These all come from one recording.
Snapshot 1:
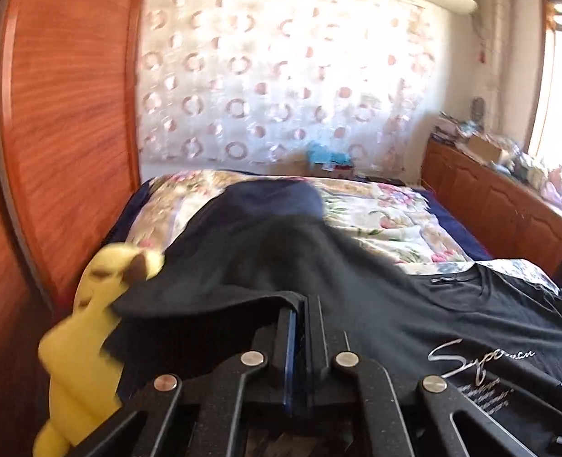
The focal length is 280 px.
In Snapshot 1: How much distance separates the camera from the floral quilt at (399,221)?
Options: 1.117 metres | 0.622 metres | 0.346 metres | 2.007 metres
1.117 metres
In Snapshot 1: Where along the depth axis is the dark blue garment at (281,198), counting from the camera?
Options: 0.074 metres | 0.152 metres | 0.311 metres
0.311 metres
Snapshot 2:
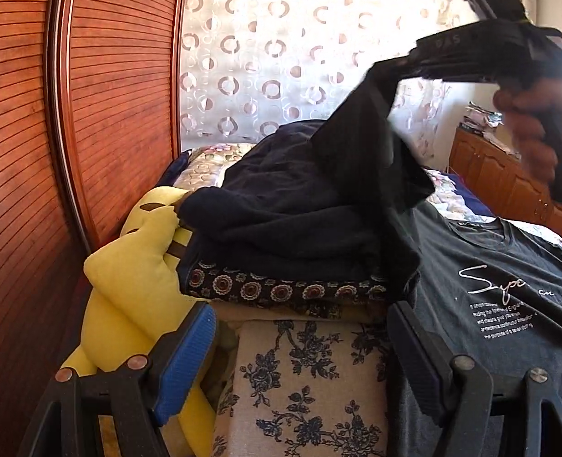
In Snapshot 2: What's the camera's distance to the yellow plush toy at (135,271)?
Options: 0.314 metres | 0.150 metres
0.314 metres
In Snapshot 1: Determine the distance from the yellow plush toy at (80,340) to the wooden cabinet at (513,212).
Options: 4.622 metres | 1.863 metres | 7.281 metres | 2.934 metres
1.863 metres
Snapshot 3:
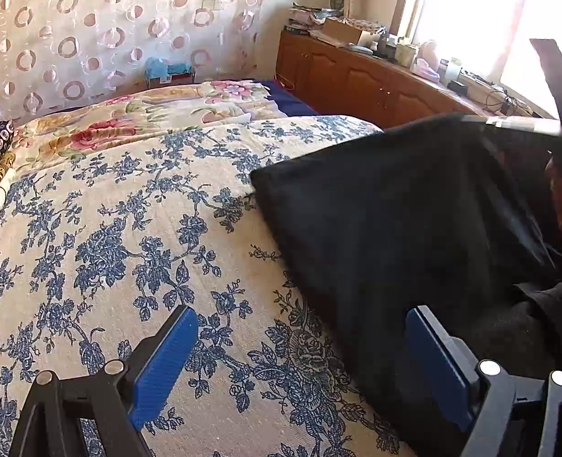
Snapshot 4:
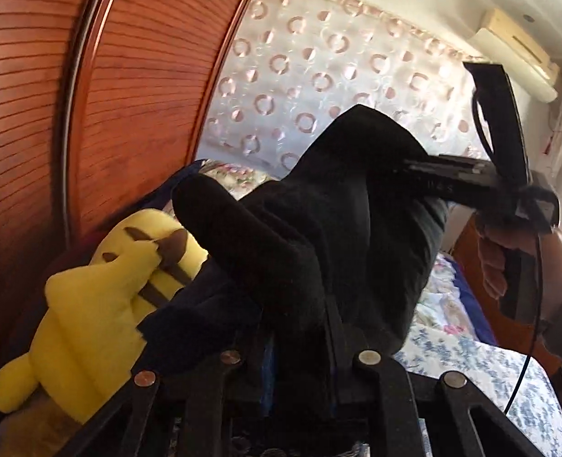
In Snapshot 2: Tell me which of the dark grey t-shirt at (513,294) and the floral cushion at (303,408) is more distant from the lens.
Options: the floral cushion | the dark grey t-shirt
the dark grey t-shirt
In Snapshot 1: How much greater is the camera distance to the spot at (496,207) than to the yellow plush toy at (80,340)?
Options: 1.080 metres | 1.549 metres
1.080 metres
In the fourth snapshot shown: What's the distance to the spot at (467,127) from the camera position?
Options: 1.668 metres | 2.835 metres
1.668 metres
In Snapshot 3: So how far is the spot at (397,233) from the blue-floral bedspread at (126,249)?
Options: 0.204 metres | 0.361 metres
0.204 metres
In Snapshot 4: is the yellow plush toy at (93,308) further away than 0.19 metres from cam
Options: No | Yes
Yes
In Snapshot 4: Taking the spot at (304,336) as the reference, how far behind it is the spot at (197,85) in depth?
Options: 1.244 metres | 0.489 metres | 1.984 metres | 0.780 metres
0.780 metres
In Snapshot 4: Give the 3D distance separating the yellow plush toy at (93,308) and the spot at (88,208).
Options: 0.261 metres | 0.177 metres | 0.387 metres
0.387 metres
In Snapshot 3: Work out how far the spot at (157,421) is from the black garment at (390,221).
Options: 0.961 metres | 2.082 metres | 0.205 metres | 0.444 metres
0.205 metres
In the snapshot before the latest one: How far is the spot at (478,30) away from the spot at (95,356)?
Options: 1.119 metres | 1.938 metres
1.938 metres
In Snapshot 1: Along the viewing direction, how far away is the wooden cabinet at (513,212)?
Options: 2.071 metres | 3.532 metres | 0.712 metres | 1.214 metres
1.214 metres
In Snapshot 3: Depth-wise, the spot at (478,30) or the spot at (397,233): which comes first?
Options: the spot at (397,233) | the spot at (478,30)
the spot at (397,233)
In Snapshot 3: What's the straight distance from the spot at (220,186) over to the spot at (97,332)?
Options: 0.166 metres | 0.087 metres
0.166 metres
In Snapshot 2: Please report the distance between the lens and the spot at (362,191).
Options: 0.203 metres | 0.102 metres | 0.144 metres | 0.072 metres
0.203 metres
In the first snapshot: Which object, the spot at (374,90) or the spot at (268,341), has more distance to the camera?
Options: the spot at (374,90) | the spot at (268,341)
the spot at (374,90)
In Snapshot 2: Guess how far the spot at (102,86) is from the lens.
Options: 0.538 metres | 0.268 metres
0.538 metres
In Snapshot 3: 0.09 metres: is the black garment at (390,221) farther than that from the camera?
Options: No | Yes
Yes
